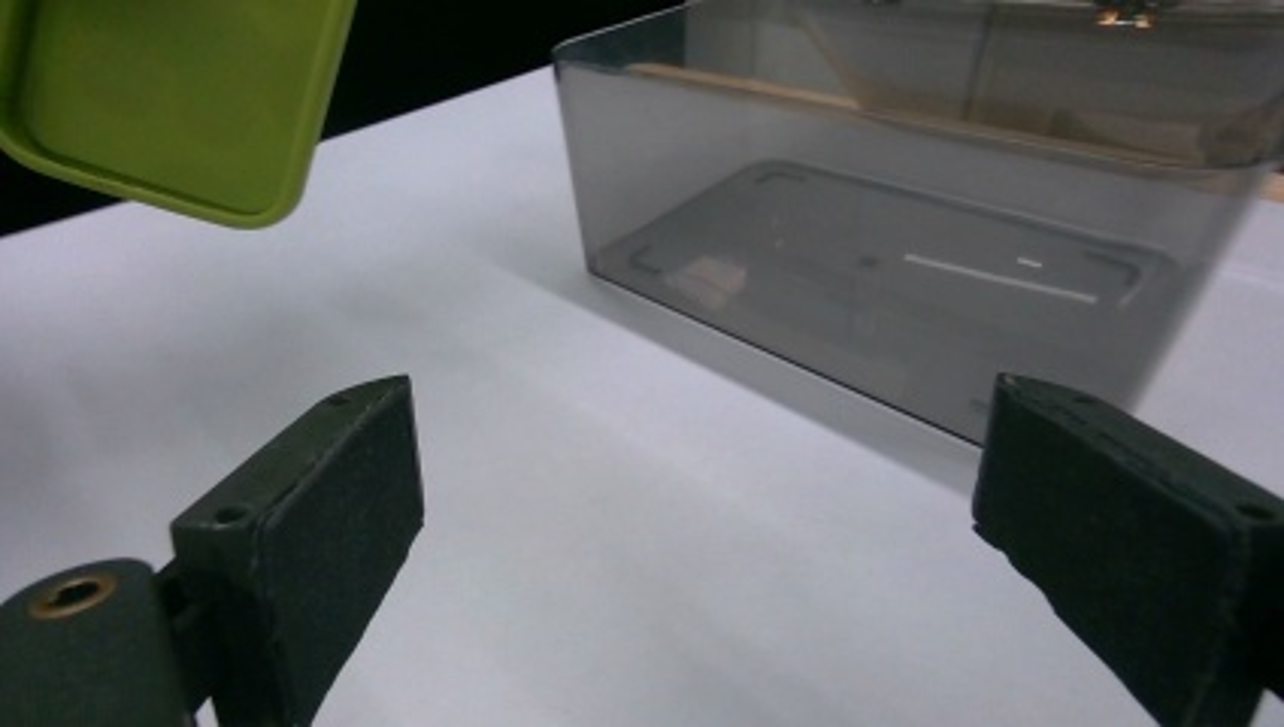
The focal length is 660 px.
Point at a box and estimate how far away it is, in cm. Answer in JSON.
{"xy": [925, 189], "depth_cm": 17.6}
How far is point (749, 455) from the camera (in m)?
0.215
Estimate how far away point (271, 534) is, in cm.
6.2
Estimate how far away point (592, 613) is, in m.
0.175
